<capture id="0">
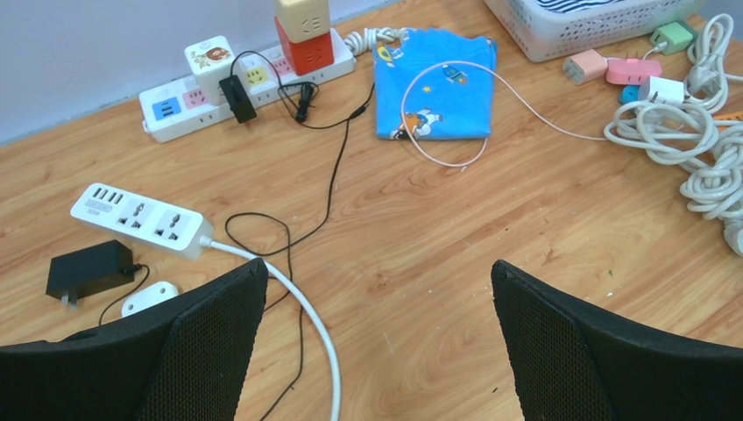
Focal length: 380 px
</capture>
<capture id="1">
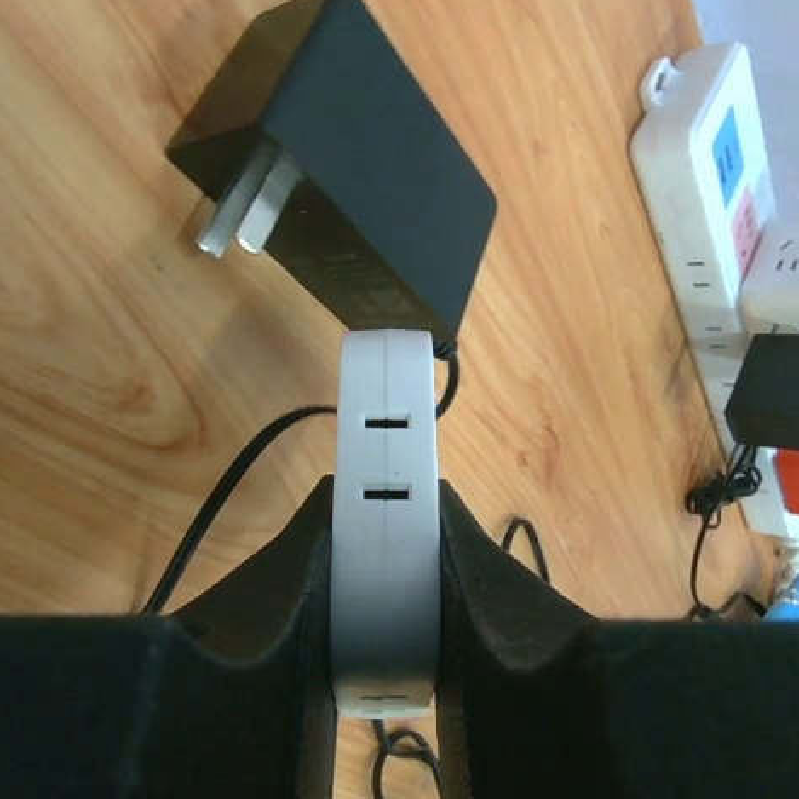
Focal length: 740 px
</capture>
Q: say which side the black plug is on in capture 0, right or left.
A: Left.
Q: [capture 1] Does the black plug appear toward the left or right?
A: Right.
